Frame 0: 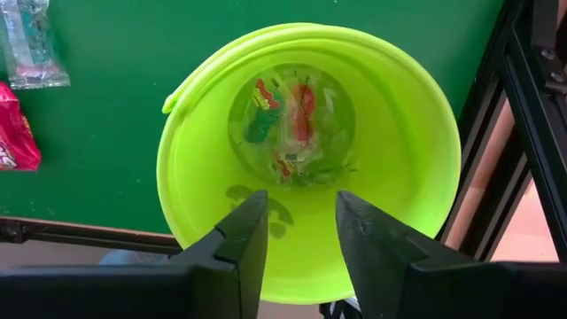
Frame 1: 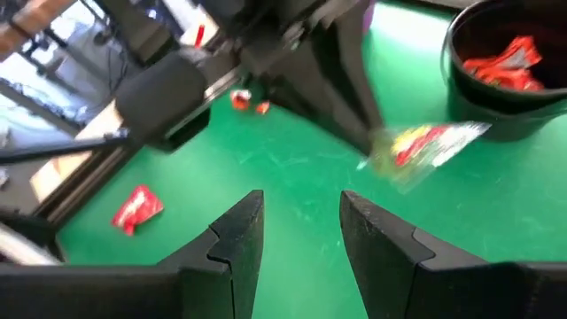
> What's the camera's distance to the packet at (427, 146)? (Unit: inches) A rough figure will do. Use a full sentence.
The photo places the packet at (427, 146) at a depth of 5 in.
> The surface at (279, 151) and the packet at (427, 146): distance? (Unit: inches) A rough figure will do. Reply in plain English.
Straight-line distance, the surface at (279, 151) to the packet at (427, 146): 13 in.
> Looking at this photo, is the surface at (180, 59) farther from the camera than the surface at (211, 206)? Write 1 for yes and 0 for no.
0
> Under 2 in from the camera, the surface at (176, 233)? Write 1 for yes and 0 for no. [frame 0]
0
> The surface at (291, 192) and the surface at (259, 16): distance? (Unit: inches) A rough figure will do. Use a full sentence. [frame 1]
The distance separating the surface at (291, 192) and the surface at (259, 16) is roughly 12 in.
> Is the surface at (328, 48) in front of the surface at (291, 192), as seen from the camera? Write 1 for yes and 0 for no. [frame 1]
1
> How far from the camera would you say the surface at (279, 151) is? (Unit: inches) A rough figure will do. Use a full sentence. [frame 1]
By my estimate, the surface at (279, 151) is 18 in from the camera.
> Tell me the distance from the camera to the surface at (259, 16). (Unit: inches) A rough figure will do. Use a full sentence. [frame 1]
The z-distance from the camera to the surface at (259, 16) is 5 in.
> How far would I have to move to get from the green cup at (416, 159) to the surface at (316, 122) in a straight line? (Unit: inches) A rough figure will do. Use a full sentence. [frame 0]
The straight-line distance between the green cup at (416, 159) and the surface at (316, 122) is 3 in.
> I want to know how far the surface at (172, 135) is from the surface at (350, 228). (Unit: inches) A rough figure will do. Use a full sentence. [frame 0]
The distance from the surface at (172, 135) to the surface at (350, 228) is 3 in.
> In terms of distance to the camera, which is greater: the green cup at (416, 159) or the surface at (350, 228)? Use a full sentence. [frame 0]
Between the green cup at (416, 159) and the surface at (350, 228), the object deeper in the scene is the green cup at (416, 159).
